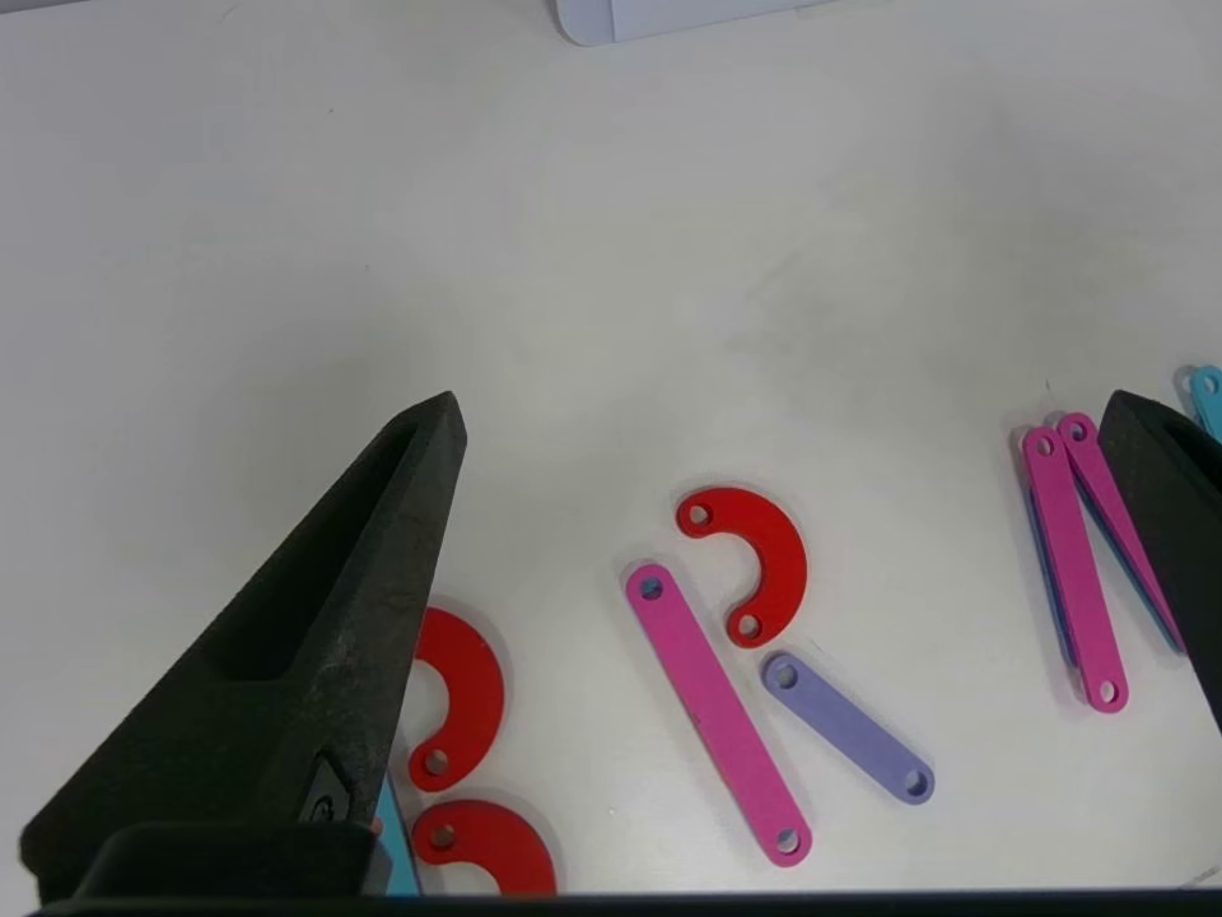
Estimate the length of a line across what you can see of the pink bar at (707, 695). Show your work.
Real span ≈ 13.2 cm
Opposite edges: (639, 569), (797, 861)
Span in pixels = √((797 − 639)² + (861 − 569)²) = 332 px
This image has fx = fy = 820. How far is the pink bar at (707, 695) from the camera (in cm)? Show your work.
Distance from the camera = focal length × real span / span in pixels = 820 × 13.2 / 332 = 32.6 cm
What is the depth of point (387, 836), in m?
0.293
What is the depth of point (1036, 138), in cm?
43.2
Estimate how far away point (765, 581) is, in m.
0.346
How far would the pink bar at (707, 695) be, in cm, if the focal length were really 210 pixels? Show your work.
Distance from the camera = focal length × real span / span in pixels = 210 × 13.2 / 332 = 8.3 cm
